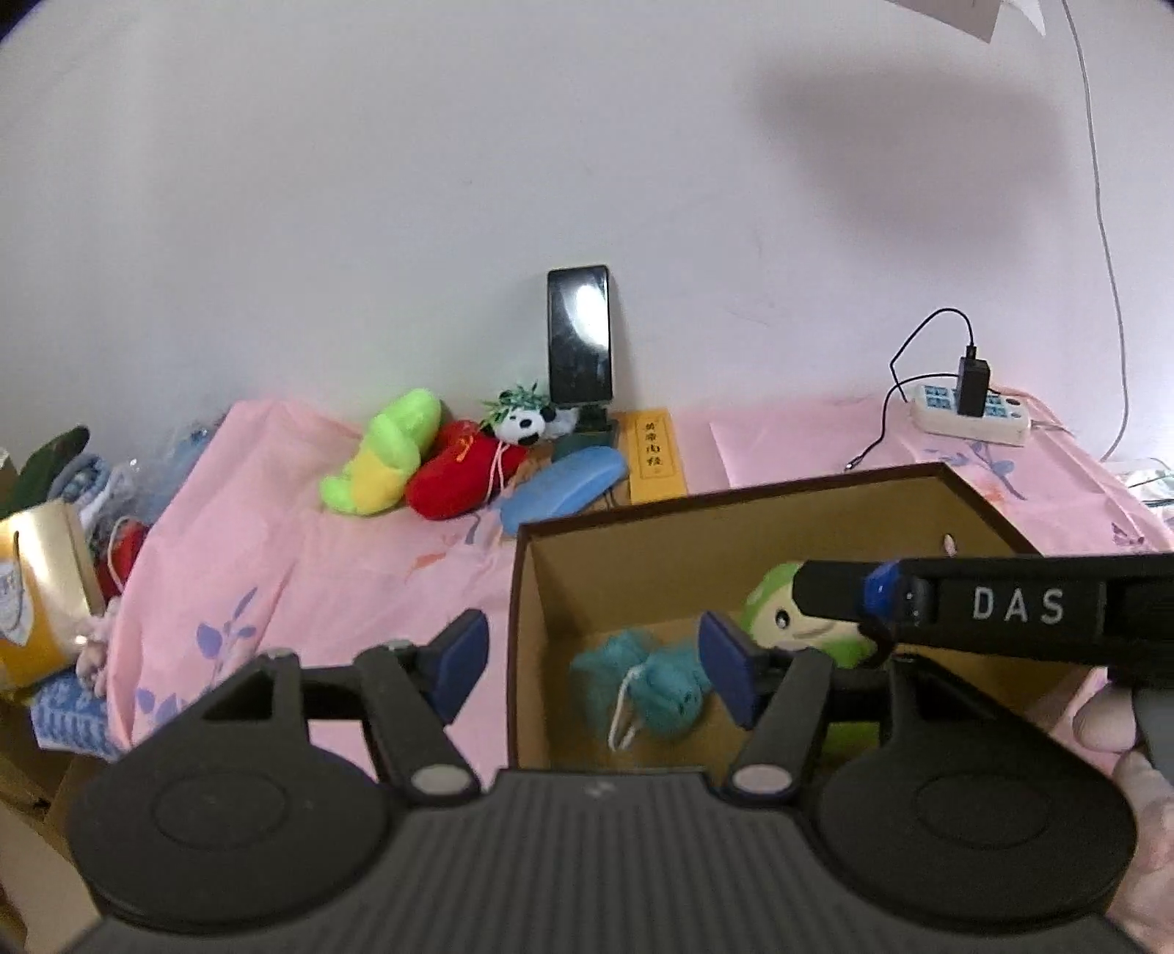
Input: Trimming the image from the bottom edge upward, which of the teal knitted toy or the dark phone stays visible longer?
Output: the dark phone
Input: Packing a shelf left to right in the order shown in the photo, does the dark phone go in before or after the lime-green plush @ (381, 461)?
Output: after
Input: Suppose a detector swapped the horizontal pixel positions of the red plush @ (461, 476) and the teal knitted toy, with x growing rightward. Would the x-value it gives the teal knitted toy be too small or too large?
Output: too small
Input: Which way should the camera pan to bring the lime-green plush @ (381, 461) to the middle of the frame: left or right?
Output: left
Input: Quick one: tapping the teal knitted toy to move it farther from the red plush @ (461, 476). right or left side, as seen in the image?
Output: left
